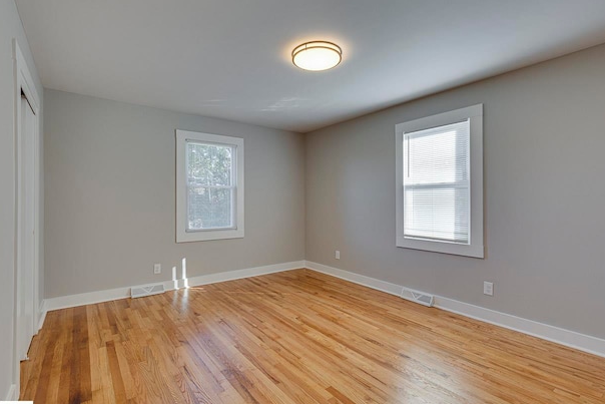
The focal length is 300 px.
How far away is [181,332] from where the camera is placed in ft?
9.41

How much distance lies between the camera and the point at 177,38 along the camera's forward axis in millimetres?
2384

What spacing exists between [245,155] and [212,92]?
1486 mm

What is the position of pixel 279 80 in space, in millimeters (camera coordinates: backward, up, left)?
(-3202, 1282, 237)

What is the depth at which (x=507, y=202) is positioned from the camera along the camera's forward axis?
9.65 feet

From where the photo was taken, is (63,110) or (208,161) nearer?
(63,110)

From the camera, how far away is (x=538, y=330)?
2.73 metres

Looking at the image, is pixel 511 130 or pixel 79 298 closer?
pixel 511 130

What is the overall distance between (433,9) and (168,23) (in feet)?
6.04

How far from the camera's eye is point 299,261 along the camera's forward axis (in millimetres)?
5607

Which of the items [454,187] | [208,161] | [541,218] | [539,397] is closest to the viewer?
[539,397]

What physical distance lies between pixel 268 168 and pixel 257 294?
215 centimetres

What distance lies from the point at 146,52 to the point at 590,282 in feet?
13.8

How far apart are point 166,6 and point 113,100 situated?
238 cm

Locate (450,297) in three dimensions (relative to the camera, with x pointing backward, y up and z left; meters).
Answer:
(-3.41, -1.08, -1.68)

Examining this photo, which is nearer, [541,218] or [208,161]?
[541,218]

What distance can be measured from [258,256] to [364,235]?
1.80 m

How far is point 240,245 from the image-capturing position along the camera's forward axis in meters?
4.90

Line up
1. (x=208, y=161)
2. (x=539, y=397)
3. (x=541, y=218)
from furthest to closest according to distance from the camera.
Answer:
(x=208, y=161), (x=541, y=218), (x=539, y=397)

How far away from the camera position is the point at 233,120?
4781mm

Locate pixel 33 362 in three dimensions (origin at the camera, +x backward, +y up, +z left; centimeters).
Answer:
(-232, -121, 203)

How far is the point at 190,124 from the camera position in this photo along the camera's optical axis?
441 cm

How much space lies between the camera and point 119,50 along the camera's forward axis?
2.59 metres
